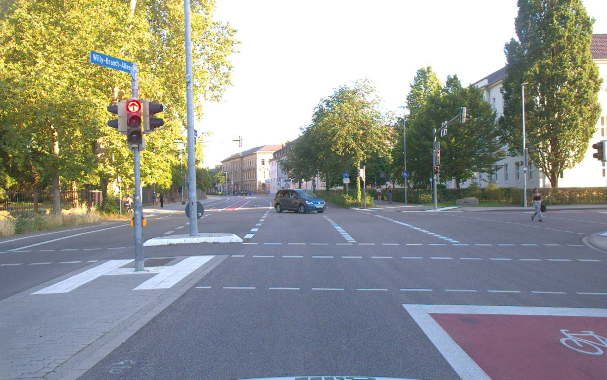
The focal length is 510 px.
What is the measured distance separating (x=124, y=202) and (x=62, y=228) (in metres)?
15.4

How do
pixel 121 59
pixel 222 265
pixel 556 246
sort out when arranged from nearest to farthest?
1. pixel 121 59
2. pixel 222 265
3. pixel 556 246

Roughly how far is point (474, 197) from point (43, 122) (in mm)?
31507

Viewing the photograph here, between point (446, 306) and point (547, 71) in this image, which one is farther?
point (547, 71)

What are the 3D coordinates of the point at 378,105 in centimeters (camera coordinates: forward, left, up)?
(4319, -596, 653)

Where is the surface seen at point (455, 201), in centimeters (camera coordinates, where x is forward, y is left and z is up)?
(4382, -1262, -116)

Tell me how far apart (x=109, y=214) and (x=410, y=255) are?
29.1 metres

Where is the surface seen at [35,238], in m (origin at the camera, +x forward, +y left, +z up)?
(19.98, 10.69, -1.91)

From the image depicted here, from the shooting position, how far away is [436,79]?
54.9 metres

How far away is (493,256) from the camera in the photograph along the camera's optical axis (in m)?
12.4

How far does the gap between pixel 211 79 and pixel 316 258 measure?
31.0 m

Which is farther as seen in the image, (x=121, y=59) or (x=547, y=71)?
(x=547, y=71)

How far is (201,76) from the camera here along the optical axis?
3831 cm

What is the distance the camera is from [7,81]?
78.8 ft

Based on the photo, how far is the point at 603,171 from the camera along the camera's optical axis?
54.3 metres

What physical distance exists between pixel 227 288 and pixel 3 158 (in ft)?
203

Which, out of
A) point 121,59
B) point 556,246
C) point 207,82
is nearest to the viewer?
point 121,59

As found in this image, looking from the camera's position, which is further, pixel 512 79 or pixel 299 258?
pixel 512 79

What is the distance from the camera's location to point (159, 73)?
38345mm

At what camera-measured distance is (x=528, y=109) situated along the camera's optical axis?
40578 millimetres

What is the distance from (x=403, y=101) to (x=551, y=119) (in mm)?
19565

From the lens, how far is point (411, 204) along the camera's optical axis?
146 feet

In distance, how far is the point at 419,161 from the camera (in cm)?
5001
